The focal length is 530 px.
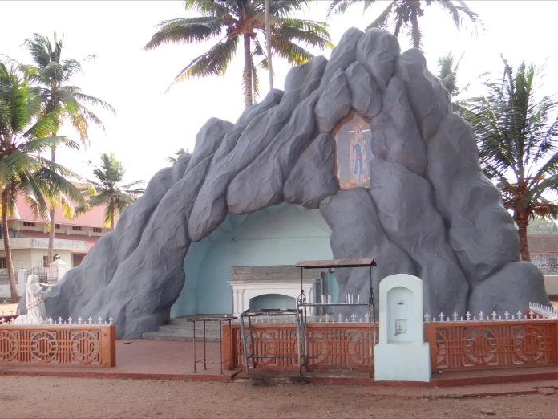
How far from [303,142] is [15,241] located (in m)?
24.0

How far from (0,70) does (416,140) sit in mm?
15380

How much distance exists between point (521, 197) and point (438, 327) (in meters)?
11.3

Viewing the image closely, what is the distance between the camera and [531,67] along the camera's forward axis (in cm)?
1731

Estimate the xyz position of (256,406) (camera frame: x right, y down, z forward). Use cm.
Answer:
(-29, 252, 682)

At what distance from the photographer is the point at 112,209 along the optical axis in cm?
3609

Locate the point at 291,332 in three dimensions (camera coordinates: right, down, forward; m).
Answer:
(0.20, 1.98, 8.57)

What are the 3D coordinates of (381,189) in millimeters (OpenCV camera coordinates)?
(2405, -462, 12575)

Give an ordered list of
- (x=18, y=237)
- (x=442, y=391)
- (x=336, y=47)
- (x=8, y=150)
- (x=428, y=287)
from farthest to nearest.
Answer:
(x=18, y=237), (x=8, y=150), (x=336, y=47), (x=428, y=287), (x=442, y=391)

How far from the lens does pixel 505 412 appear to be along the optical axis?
6394mm

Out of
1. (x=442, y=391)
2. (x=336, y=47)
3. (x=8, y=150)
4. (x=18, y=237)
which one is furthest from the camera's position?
(x=18, y=237)

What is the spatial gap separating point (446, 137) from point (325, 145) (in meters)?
2.90

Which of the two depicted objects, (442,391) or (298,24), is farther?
(298,24)

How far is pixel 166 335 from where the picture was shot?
41.9ft

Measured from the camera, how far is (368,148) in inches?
530

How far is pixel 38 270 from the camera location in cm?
2991

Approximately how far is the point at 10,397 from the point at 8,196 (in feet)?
55.3

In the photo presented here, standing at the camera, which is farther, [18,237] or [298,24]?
[18,237]

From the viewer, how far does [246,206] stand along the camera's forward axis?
13.4 m

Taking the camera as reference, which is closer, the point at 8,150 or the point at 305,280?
the point at 305,280

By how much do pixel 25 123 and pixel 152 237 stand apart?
9840 mm

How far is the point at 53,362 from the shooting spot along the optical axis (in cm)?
935

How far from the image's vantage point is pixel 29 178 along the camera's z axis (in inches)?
824
